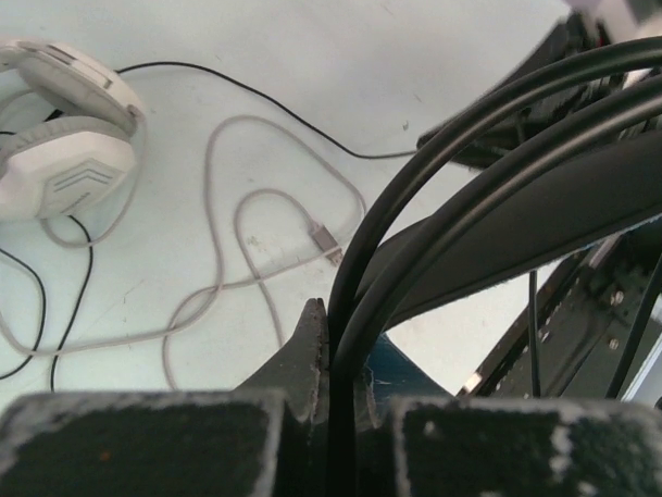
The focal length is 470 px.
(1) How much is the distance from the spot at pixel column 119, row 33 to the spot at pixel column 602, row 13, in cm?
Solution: 51.5 cm.
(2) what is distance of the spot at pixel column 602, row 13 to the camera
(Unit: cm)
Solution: 25.8 cm.
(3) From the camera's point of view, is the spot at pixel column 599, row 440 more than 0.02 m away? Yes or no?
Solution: Yes.
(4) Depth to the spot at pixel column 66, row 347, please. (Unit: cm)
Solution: 44.5 cm.
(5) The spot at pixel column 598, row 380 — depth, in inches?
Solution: 20.0 in.
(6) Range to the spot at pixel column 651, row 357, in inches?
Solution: 20.8 in.
